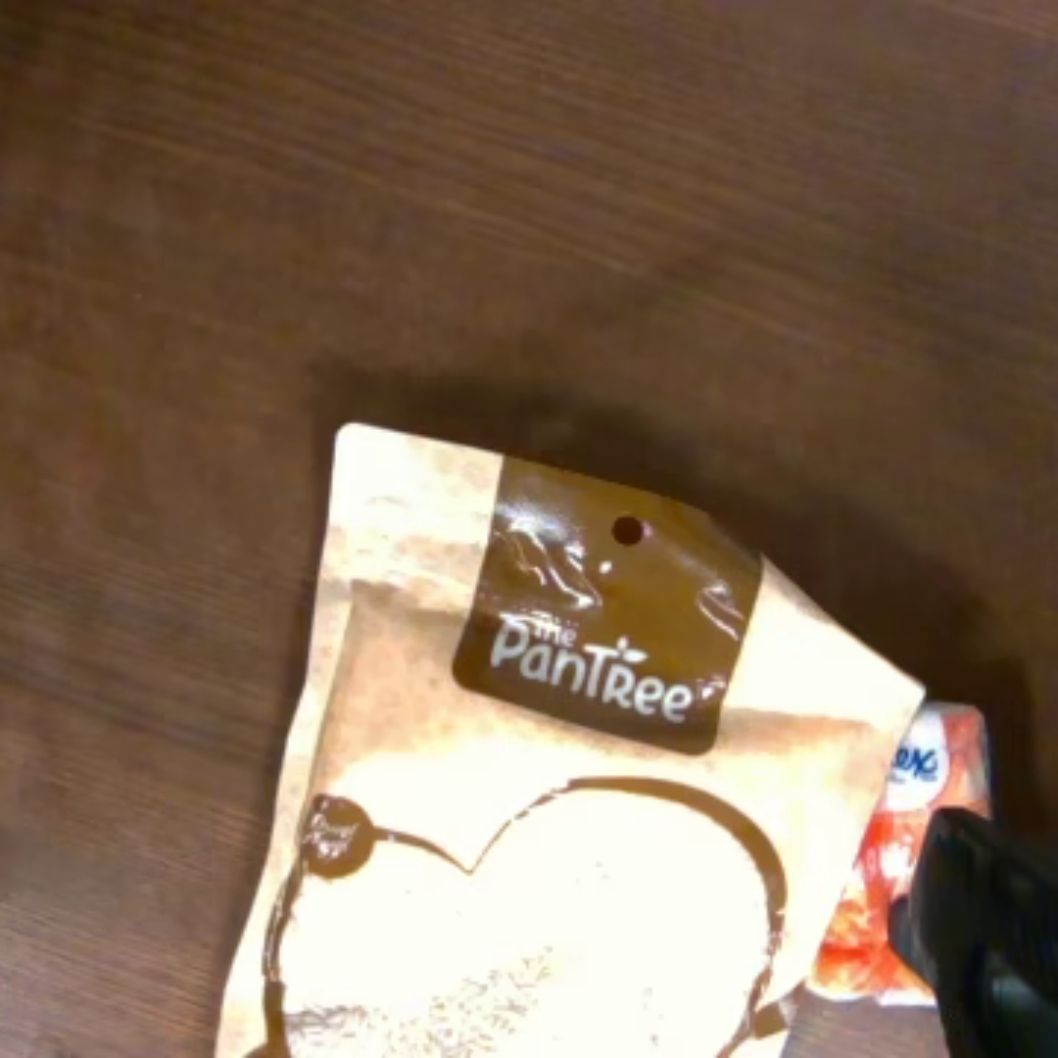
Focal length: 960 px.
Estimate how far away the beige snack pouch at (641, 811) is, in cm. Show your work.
Actual size ≈ 15.1 cm
Edge pixels: (288, 740), (853, 854)
Apparent size = sqrt((853 - 288)^2 + (854 - 740)^2) = 576 px
Depth = focal length * actual size / apparent size = 960 * 15.1 / 576 = 25.2 cm
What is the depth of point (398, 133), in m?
0.277
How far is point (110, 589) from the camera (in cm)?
27.5
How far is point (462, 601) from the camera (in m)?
0.257
